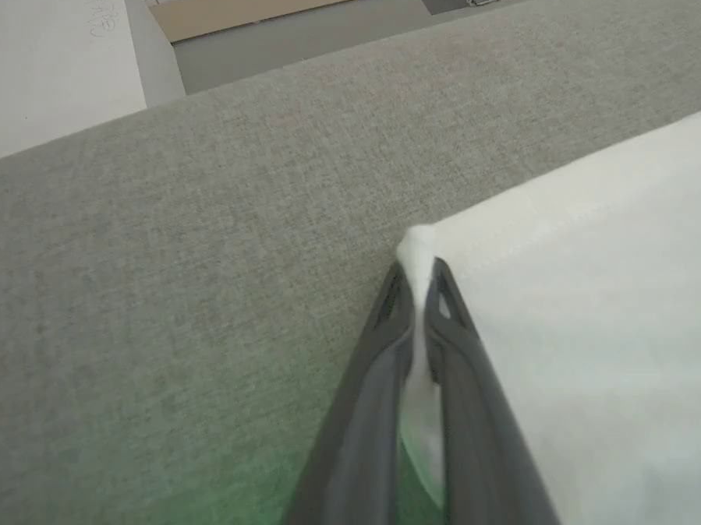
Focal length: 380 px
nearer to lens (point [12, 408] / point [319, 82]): point [12, 408]
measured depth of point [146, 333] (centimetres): 9.5
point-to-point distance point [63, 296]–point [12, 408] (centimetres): 2.6
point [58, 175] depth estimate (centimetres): 11.4
